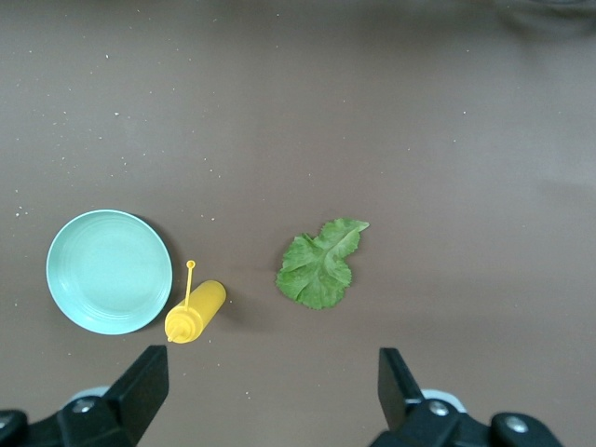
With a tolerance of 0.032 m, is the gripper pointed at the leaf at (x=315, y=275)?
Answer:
no
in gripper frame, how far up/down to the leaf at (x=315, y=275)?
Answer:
down by 6.7 cm
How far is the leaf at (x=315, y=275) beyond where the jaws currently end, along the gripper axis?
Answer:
40.5 cm
